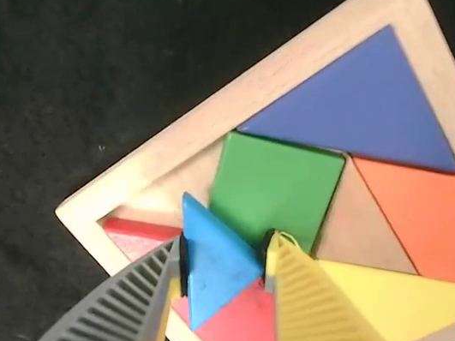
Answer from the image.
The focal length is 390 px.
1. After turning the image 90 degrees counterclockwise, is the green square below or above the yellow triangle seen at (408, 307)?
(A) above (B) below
(B)
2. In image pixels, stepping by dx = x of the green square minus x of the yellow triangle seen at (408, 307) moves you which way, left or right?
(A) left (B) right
(A)
